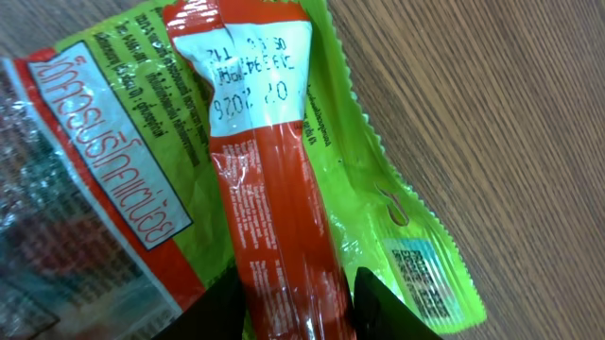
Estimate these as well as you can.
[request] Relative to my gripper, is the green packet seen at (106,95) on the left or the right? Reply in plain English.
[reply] Confirmed: left.
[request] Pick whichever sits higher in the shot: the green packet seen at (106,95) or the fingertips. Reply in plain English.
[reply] The green packet seen at (106,95) is higher in the shot.
